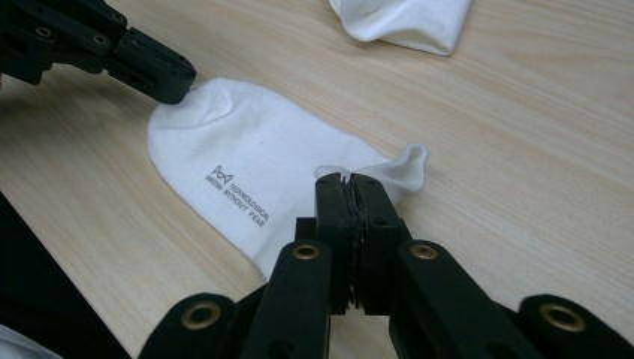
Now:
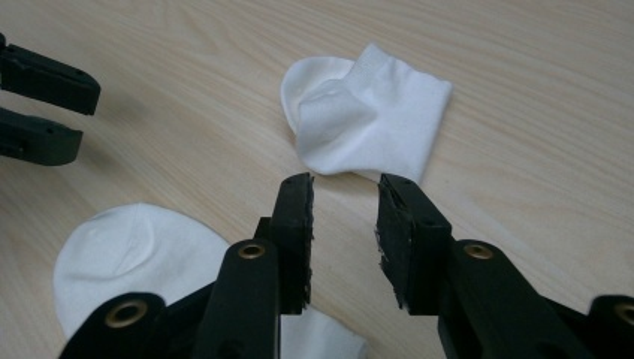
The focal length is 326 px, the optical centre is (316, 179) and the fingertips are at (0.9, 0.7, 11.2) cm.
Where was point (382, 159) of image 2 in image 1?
[419, 20]
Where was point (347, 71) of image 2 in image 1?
out of view
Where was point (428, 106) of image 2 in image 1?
out of view
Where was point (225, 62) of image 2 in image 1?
out of view
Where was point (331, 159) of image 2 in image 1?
[372, 27]
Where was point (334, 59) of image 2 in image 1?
out of view
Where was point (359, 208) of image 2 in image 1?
[400, 70]
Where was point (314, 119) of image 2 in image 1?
out of view
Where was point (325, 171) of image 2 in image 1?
[367, 37]
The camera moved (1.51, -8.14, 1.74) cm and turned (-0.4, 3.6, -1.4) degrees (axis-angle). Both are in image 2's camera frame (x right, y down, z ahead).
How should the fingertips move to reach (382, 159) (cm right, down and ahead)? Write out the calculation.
In image 1: (419, 20)
Lens distortion: small
With the camera's turn undone = (419, 20) rotated by (0.4, -3.6, 1.4) degrees = (401, 22)
Parallax in y = 22 − 159 = -137 px
Pixels from centre = 22 − 179 = -157 px
Depth = (focal length × move down − pixels from centre × move ahead) / parallax = (326 × (-8.14) − (-157) × 1.74) / (-137) = (-2653.64 − (-273.18)) / (-137) = -2380.46 / (-137) = 17.4 cm
Right of the camera = (x − centre x) × depth / focal length = (382 − 316) × 17.4 / 326 = 3.5 cm
Down from the camera = (y − centre y) × depth / focal length = (159 − 179) × 17.4 / 326 = -1.1 cm
From the fingertips = (right, down, depth) − fingertips = (3.5, -1.1, 17.4) − (0.9, 0.7, 11.2) = (2.6, -1.8, 6.2) cm
Between the fingers? no
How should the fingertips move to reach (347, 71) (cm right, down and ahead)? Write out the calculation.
In image 1: out of view, so can't triangulate
Depth ≈ 21.5 cm
Right of the camera = (x − centre x) × depth / focal length = (347 − 316) × 21.5 / 326 = 2.0 cm
Down from the camera = (y − centre y) × depth / focal length = (71 − 179) × 21.5 / 326 = -7.1 cm
From the fingertips = (right, down, depth) − fingertips = (2.0, -7.1, 21.5) − (0.9, 0.7, 11.2) = (1.1, -7.8, 10.3) cm
Between the fingers? no
